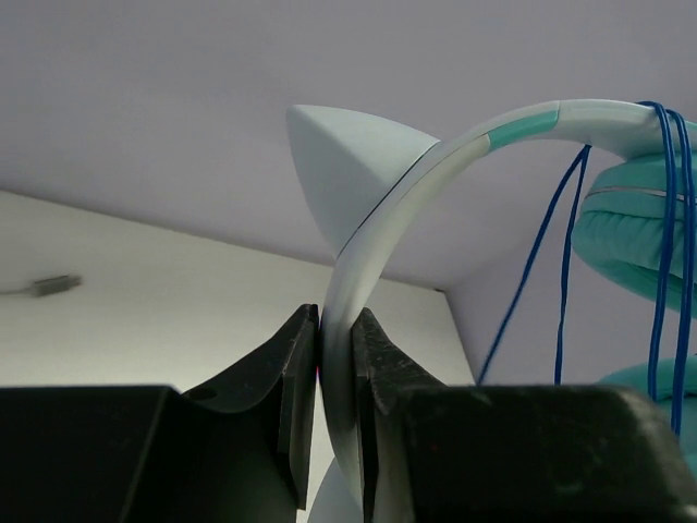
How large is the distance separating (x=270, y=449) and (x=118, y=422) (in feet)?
0.116

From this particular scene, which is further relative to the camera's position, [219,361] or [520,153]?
[520,153]

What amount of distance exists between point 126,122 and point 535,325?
77.7 cm

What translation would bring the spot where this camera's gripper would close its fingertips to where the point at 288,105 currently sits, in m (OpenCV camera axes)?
(-0.066, -0.201, 0.333)

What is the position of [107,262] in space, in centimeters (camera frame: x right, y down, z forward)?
(-30.6, -0.7, 52.9)

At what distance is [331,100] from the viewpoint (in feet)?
1.608

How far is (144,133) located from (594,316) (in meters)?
0.776

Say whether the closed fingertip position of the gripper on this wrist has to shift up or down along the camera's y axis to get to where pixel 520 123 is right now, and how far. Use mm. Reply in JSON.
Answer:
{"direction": "up", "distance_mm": 59}

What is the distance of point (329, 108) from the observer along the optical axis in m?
0.139

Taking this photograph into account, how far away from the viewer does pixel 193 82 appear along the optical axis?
434mm

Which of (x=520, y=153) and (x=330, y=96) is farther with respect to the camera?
(x=520, y=153)

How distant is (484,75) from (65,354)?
56.5 centimetres

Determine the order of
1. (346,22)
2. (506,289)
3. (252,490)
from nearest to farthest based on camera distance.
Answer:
(252,490) < (346,22) < (506,289)

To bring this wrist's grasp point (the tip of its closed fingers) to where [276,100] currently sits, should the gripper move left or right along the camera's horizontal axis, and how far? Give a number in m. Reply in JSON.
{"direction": "left", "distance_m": 0.078}

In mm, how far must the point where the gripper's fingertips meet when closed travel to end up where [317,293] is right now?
596

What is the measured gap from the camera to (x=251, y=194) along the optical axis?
59.9 cm

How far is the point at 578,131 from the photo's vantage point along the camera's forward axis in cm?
13.3

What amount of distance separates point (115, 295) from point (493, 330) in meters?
0.725

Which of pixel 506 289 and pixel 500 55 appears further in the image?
pixel 506 289

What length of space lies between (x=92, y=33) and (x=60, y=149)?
15.5 centimetres

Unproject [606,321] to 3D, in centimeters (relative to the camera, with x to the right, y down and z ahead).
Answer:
(45.5, 9.7, 75.5)

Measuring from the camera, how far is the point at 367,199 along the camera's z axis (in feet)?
0.412

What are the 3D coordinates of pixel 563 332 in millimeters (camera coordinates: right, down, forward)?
(404, 124, 807)

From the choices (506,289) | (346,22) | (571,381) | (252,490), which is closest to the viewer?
(252,490)

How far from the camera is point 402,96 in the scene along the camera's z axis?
50.4 centimetres

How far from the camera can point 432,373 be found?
0.838 meters

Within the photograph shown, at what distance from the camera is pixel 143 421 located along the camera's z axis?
0.033 meters
